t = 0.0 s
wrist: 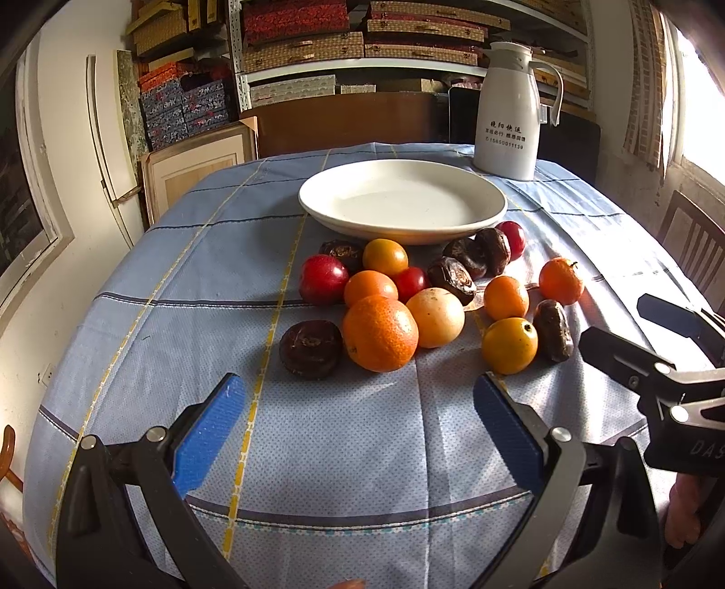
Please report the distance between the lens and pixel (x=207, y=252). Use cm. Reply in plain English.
About 29.9 cm.

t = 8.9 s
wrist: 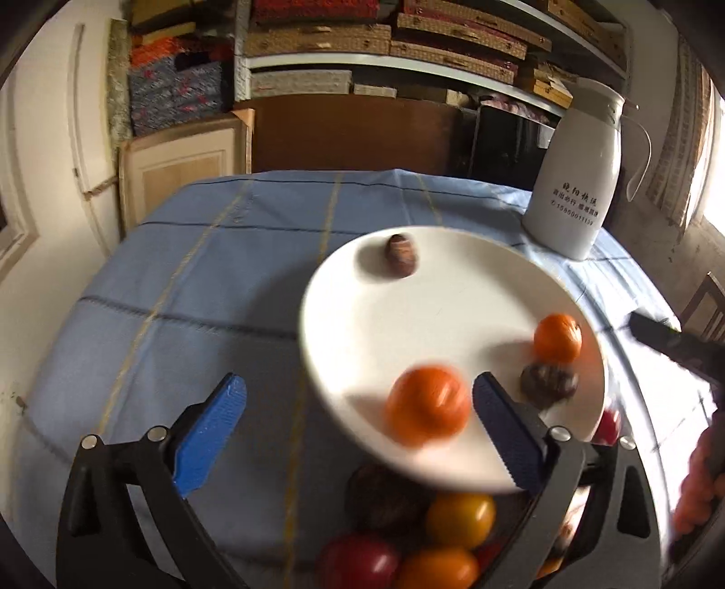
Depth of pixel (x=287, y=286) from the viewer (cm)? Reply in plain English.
Around 25.5 cm.

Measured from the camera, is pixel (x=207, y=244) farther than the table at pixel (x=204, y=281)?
yes

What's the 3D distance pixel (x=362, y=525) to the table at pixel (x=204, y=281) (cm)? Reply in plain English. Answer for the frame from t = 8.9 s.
Roughly 25.1 cm in a straight line.

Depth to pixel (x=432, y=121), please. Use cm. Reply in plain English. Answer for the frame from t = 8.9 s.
It's roughly 90.3 cm from the lens.

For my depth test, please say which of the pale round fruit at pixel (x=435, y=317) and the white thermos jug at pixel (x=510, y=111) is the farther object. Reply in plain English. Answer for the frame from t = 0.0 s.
The white thermos jug is the more distant one.

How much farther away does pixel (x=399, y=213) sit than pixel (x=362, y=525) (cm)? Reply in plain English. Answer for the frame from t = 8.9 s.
Pixel (x=399, y=213) is 28.1 cm farther back.

